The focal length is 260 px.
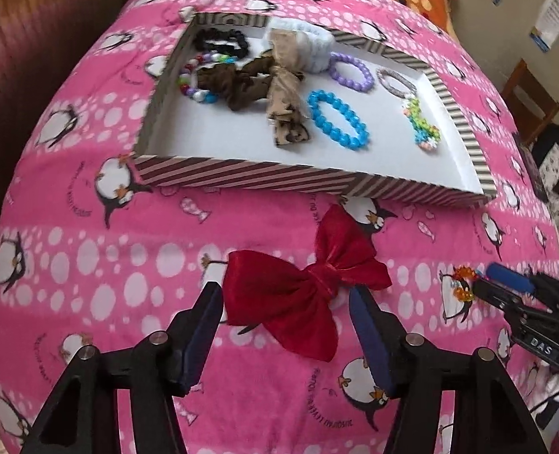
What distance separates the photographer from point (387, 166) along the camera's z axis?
0.221m

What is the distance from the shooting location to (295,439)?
0.414 feet

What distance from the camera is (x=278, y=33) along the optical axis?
196 mm

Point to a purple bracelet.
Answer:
(350, 71)

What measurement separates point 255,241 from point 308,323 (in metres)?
0.063

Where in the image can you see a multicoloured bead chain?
(421, 125)

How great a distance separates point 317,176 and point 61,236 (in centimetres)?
18.9

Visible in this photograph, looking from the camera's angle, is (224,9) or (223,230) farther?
(224,9)

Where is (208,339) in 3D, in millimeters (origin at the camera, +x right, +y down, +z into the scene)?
(-28, 43, 91)

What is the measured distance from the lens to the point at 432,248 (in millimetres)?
201

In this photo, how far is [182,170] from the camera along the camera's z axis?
15.1 centimetres

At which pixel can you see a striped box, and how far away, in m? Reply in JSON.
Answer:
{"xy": [246, 173], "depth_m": 0.159}

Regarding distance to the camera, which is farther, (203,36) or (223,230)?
(203,36)

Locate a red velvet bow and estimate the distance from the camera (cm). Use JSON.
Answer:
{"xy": [310, 293], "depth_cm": 15.0}

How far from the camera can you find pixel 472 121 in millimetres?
315

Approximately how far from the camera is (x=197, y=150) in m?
0.185

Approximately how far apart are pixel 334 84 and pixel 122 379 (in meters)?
0.298

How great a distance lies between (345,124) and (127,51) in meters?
0.258

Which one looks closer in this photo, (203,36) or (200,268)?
(200,268)

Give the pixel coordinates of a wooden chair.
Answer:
(531, 97)

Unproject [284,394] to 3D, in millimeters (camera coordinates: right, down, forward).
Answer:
(3, 104, 138)

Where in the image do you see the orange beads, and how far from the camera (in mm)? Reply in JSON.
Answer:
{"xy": [464, 285], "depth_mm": 196}

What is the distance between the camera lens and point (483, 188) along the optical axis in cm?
21.7
